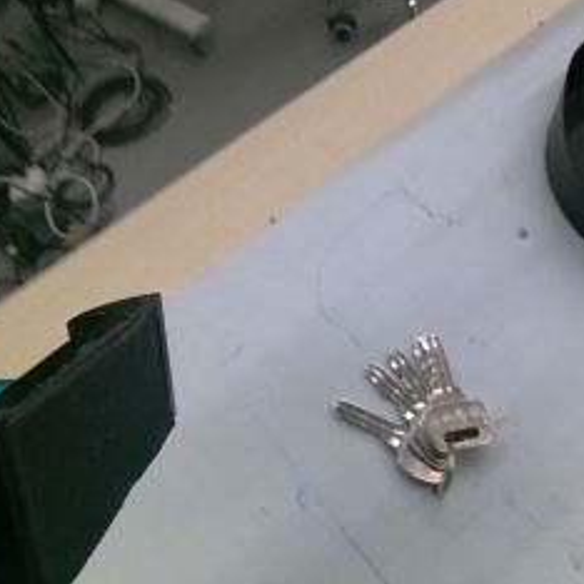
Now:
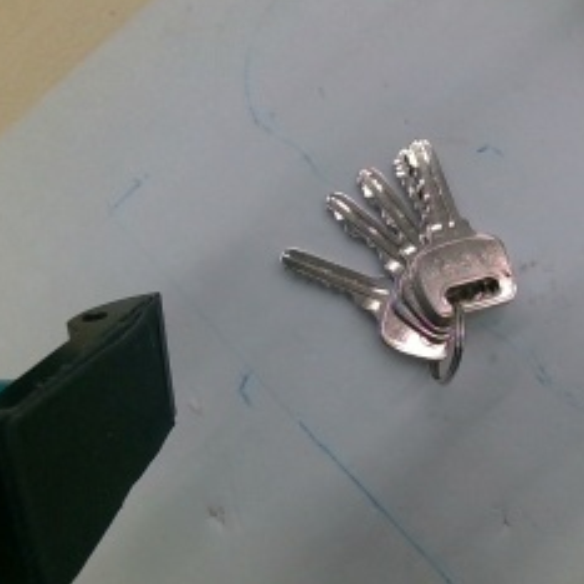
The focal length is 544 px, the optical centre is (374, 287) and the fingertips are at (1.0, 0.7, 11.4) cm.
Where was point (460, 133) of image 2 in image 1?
[458, 329]
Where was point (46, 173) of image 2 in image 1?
[177, 338]
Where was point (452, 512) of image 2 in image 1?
out of view
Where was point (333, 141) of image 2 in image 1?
[373, 329]
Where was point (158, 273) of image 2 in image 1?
[248, 411]
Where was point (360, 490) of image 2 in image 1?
[378, 578]
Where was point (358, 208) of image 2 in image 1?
[387, 375]
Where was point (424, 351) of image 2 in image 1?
[428, 476]
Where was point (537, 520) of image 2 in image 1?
out of view
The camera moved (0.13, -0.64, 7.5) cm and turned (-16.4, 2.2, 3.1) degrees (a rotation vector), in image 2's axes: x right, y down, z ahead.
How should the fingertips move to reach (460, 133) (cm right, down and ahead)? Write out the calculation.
Match in image 1: (458, 329)
Lens distortion: small
With the camera's turn undone = (458, 329) rotated by (16.4, -2.2, -3.1) degrees = (436, 168)
Shift in y = 168 - 133 = 35 px
Pixels from centre = 168 - 287 = -119 px
Depth = (focal length * move down - pixels from centre * move ahead) / shift = (544 * (-0.64) - (-119) * 7.5) / 35 = (-348.16 - (-892.5)) / 35 = 544.34 / 35 = 15.6 cm
Right of the camera = (x - centre x) * depth / focal length = (460 - 374) * 15.6 / 544 = 2.5 cm
Down from the camera = (y - centre y) * depth / focal length = (133 - 287) * 15.6 / 544 = -4.4 cm
From the fingertips = (right, down, depth) - fingertips = (2.5, -4.4, 15.6) - (1.0, 0.7, 11.4) = (1.5, -5.1, 4.2) cm
Between the fingers? no
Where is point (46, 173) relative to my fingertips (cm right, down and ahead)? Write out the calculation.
Match in image 1: (177, 338)
Lens distortion: small
With the camera's turn undone = (177, 338) rotated by (16.4, -2.2, -3.1) degrees = (149, 192)
Shift in x = 149 - 46 = 103 px
Pixels from centre = 149 - 374 = -225 px
Depth = (focal length * move right - pixels from centre * move ahead) / shift = (544 * 0.13 - (-225) * 7.5) / 103 = (70.72 - (-1687.5)) / 103 = 1758.22 / 103 = 17.1 cm
Right of the camera = (x - centre x) * depth / focal length = (46 - 374) * 17.1 / 544 = -10.3 cm
Down from the camera = (y - centre y) * depth / focal length = (173 - 287) * 17.1 / 544 = -3.6 cm
From the fingertips = (right, down, depth) - fingertips = (-10.3, -3.6, 17.1) - (1.0, 0.7, 11.4) = (-11.3, -4.3, 5.7) cm
Between the fingers? no
